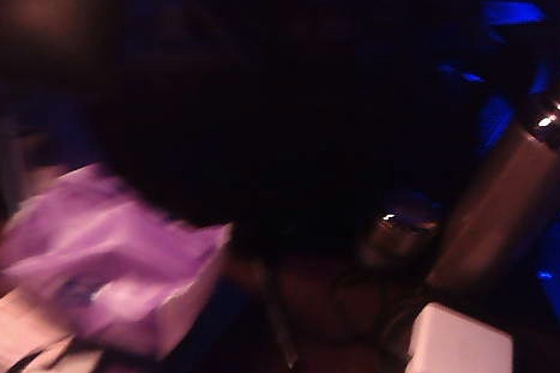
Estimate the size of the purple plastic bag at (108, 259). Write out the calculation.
Actual size: about 14.2 cm
Edges: (14, 216), (204, 303)
Size in the image = sqrt((204 - 14)^2 + (303 - 216)^2) = 209 px
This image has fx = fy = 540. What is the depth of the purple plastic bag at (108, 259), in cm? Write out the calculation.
Depth = focal length * actual size / size in the image = 540 * 14.2 / 209 = 36.7 cm
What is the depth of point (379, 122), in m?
0.702
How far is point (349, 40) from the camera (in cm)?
71.0
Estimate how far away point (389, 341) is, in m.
0.469
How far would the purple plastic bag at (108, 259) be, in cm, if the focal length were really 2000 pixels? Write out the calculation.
Depth = focal length * actual size / size in the image = 2000 * 14.2 / 209 = 135.9 cm
